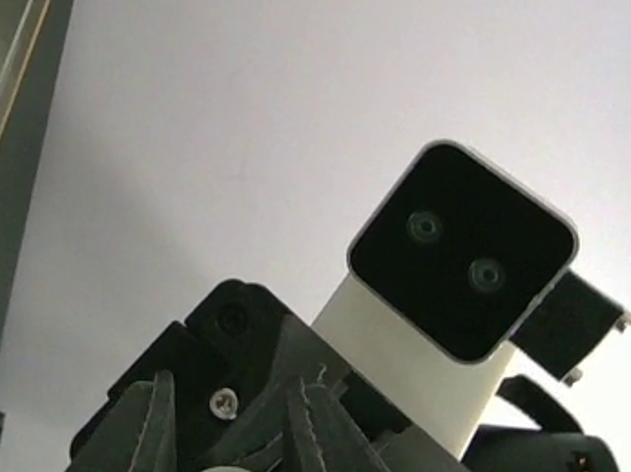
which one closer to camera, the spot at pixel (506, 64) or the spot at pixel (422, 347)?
the spot at pixel (422, 347)
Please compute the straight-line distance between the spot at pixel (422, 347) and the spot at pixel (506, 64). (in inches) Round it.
24 inches
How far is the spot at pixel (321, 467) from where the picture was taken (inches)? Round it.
3 inches
